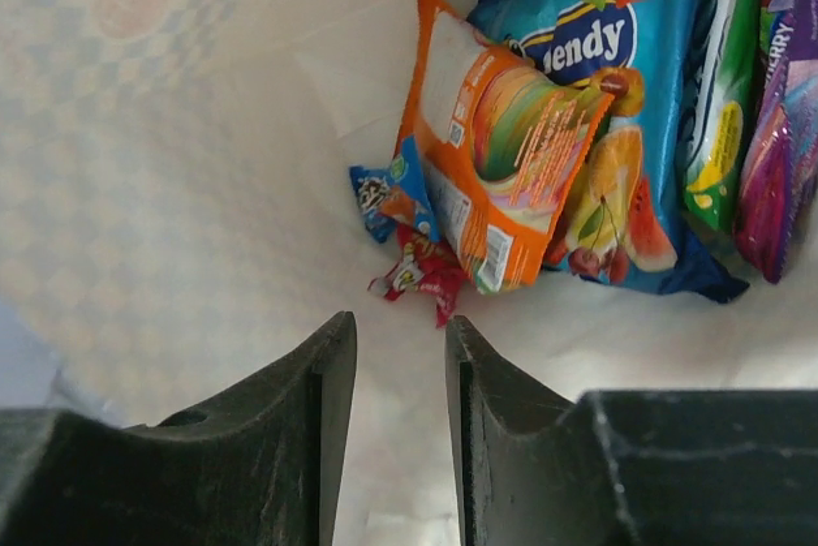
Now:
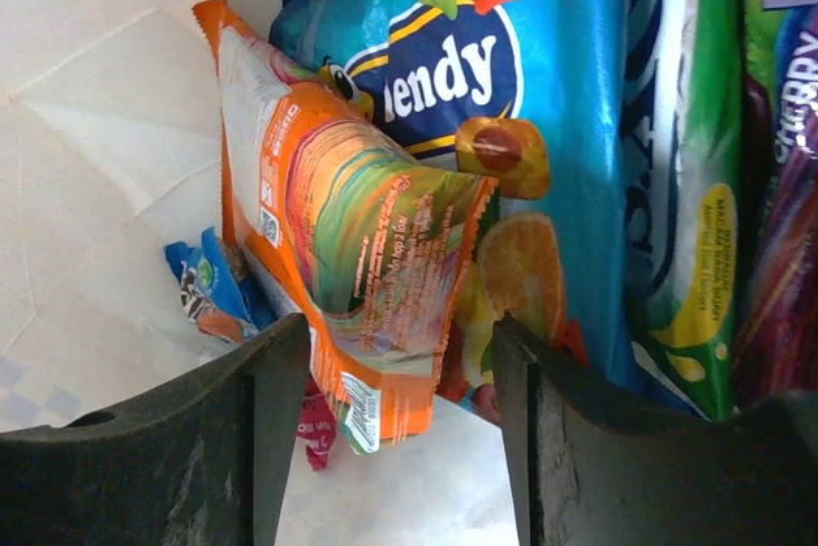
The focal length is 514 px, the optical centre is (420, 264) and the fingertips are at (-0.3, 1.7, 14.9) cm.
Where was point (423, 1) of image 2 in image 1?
[584, 0]
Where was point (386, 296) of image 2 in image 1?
[534, 165]
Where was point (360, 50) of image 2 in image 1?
[533, 30]
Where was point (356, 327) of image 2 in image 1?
[509, 188]
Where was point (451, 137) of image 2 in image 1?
[587, 79]
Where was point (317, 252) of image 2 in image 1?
[492, 142]
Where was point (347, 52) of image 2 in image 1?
[524, 32]
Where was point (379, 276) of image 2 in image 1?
[534, 151]
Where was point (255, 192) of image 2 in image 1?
[450, 112]
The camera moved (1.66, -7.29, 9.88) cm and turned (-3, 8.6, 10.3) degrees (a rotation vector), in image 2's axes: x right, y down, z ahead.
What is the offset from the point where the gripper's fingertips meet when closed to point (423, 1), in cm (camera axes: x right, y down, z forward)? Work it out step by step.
In image 1: (584, 0)
Lens distortion: too large to triangulate
Depth ≈ 13.1 cm
Right of the camera = (x - centre x) · depth / focal length = (423 - 420) · 13.1 / 514 = 0.1 cm
Down from the camera = (y - centre y) · depth / focal length = (1 - 264) · 13.1 / 514 = -6.7 cm
Offset = (right, down, depth) - fingertips = (0.1, -6.7, 13.1) - (-0.3, 1.7, 14.9) = (0.4, -8.4, -1.8) cm
Is that point where the fingertips would close? no
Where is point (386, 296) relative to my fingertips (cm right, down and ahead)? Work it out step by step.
In image 1: (534, 165)
Lens distortion: small
Without the rotation = (534, 165) rotated by (3, -8.6, -10.3) degrees = (435, 127)
Parallax in y = 127 - 296 = -169 px
Pixels from centre = 127 - 264 = -137 px
Depth = (focal length · move down - pixels from centre · move ahead) / parallax = (514 · (-7.29) - (-137) · 9.88) / (-169) = (-3747.06 - (-1353.56)) / (-169) = -2393.5 / (-169) = 14.2 cm
Right of the camera = (x - centre x) · depth / focal length = (386 - 420) · 14.2 / 514 = -0.9 cm
Down from the camera = (y - centre y) · depth / focal length = (296 - 264) · 14.2 / 514 = 0.9 cm
Offset = (right, down, depth) - fingertips = (-0.9, 0.9, 14.2) - (-0.3, 1.7, 14.9) = (-0.6, -0.8, -0.7) cm
Is that point where the fingertips would close? maybe
